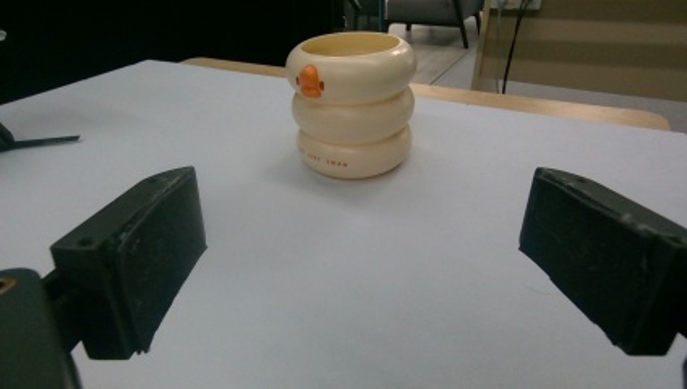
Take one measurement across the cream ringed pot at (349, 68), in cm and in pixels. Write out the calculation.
Real span ≈ 9.8 cm
Edges: (285, 68), (415, 68)
Span in the image = 415 - 285 = 130 px
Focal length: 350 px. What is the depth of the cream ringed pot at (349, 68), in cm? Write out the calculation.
Distance from the camera = focal length · real span / span in the image = 350 · 9.8 / 130 = 26.4 cm
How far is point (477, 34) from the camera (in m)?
3.370
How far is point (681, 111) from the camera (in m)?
1.528
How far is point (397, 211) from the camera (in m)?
0.259
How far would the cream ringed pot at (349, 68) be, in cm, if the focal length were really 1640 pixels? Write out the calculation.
Distance from the camera = focal length · real span / span in the image = 1640 · 9.8 / 130 = 123.6 cm
